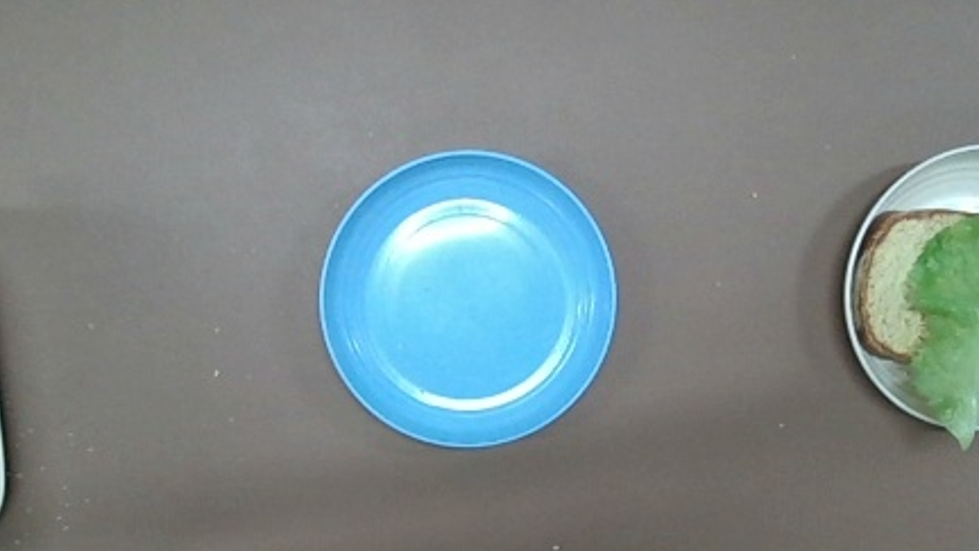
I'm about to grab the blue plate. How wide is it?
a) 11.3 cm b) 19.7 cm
b
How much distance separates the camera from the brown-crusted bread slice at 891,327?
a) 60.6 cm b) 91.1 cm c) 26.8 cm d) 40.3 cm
a
